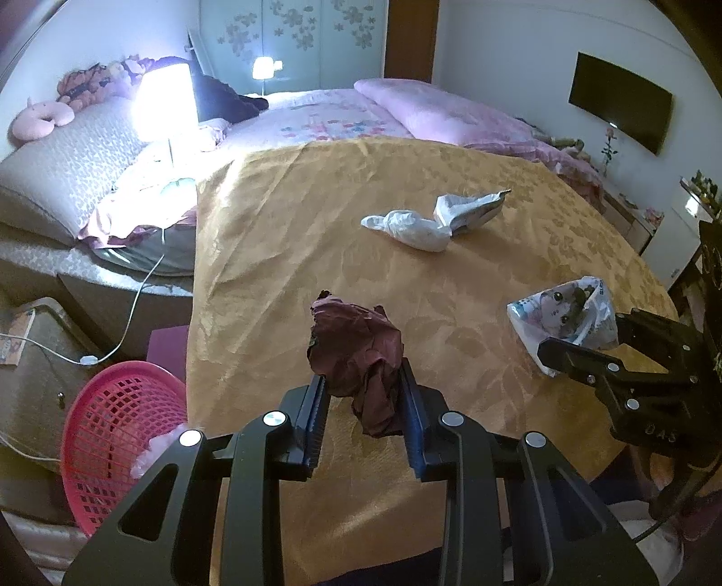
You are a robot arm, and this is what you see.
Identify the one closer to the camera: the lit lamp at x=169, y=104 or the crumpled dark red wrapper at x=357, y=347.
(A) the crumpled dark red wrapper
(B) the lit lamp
A
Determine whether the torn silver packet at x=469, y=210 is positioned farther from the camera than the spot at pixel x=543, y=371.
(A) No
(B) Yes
B
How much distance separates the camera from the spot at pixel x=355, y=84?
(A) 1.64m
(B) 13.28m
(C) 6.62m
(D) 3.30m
A
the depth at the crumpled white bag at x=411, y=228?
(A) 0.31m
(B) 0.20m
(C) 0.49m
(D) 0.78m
B
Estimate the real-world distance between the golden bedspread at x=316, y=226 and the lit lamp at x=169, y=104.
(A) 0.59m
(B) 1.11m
A
